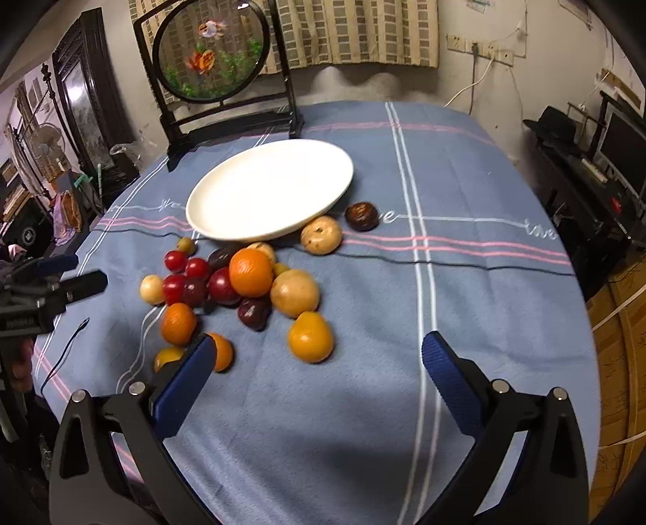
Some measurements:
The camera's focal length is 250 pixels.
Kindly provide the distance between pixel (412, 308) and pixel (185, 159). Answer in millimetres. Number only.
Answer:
624
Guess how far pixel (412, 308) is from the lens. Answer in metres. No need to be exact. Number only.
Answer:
0.22
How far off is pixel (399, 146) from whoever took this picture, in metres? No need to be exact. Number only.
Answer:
0.40
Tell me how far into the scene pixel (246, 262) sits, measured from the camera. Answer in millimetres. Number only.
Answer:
216
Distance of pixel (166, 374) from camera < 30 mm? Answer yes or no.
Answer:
No
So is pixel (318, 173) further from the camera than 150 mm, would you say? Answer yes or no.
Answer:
Yes
